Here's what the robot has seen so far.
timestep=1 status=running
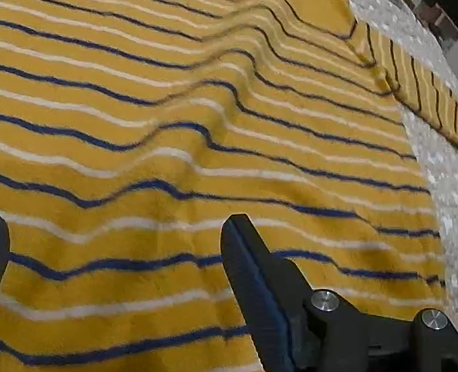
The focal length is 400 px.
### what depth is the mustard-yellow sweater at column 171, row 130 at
About 21.5 centimetres

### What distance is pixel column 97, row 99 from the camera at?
About 22.6 centimetres

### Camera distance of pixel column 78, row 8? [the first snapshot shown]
About 25.8 centimetres

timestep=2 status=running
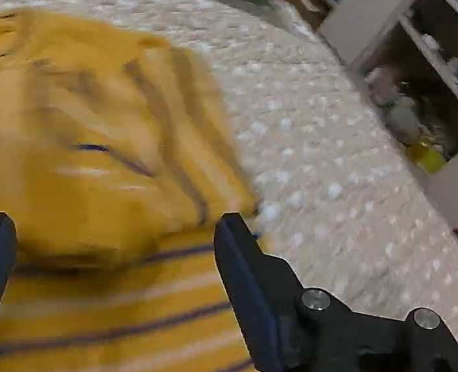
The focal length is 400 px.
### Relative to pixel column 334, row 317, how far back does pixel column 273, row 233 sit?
About 23.3 centimetres

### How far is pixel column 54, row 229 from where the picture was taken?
About 19.3 centimetres

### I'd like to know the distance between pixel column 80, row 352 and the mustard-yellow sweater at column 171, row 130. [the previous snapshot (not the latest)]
About 12.5 centimetres

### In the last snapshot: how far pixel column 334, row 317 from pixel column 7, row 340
About 16.3 centimetres

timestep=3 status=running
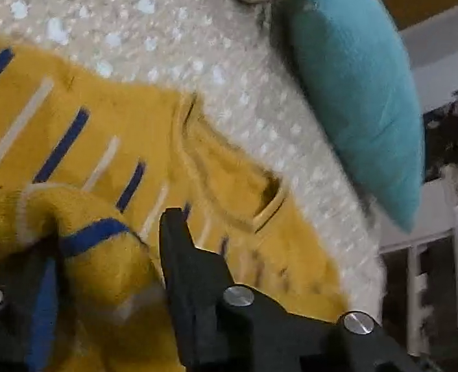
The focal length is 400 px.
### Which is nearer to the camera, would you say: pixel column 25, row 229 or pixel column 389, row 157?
Pixel column 25, row 229

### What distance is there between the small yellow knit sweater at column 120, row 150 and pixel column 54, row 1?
About 10.6 centimetres

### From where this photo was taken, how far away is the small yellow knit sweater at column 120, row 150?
About 18.1 centimetres

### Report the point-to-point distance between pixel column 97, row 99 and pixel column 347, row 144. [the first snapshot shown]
About 20.5 centimetres

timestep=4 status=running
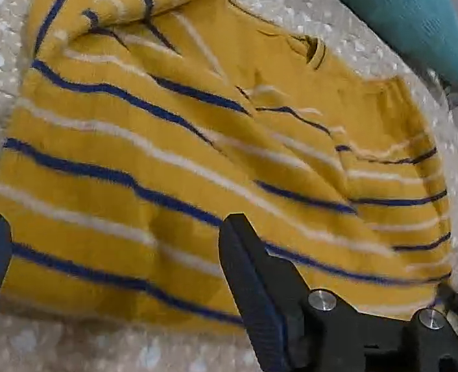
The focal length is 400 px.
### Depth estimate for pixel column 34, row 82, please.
About 17.0 centimetres

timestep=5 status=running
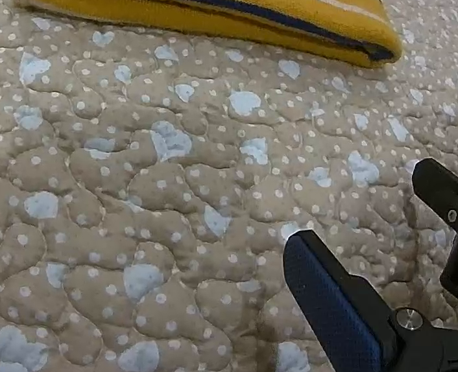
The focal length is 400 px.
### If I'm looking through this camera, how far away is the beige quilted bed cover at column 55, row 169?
About 13.2 centimetres

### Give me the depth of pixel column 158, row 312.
About 12.5 centimetres

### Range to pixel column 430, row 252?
About 18.5 centimetres

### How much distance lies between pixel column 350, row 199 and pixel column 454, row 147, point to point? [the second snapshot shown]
About 144.6 centimetres

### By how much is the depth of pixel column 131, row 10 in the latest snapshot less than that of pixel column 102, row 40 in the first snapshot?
8.5 centimetres

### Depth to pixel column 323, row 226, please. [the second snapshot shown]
About 35.4 centimetres

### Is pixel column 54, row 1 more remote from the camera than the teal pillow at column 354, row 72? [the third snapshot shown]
No

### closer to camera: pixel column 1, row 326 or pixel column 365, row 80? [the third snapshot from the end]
Pixel column 1, row 326

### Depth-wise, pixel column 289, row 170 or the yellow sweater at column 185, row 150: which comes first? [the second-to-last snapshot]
The yellow sweater at column 185, row 150

